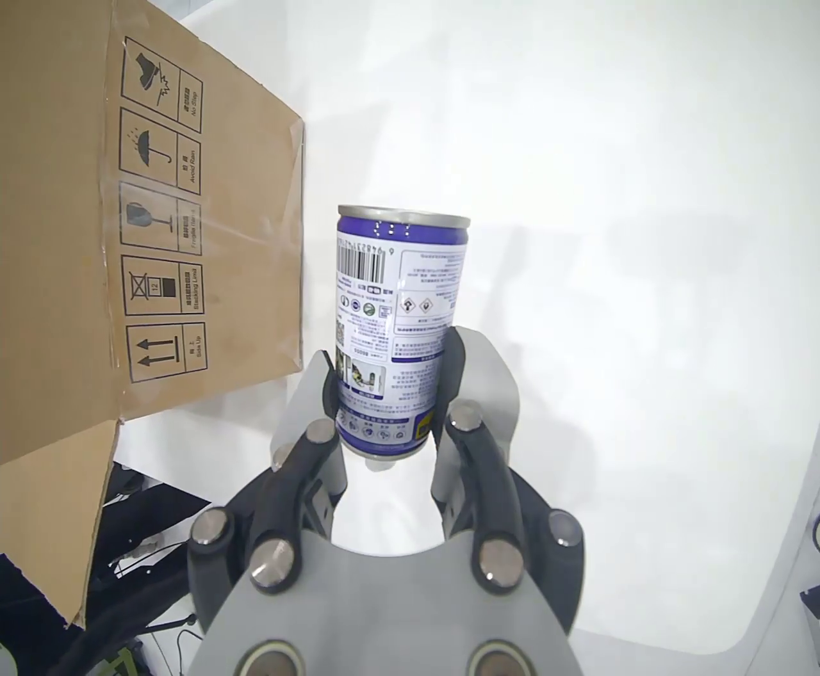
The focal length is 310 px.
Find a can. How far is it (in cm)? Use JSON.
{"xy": [398, 289], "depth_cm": 9.3}
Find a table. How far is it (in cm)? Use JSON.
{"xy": [608, 255], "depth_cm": 20.9}
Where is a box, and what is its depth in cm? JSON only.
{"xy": [161, 255], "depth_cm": 18.5}
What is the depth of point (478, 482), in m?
0.072
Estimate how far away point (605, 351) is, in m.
0.214
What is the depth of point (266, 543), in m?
0.063
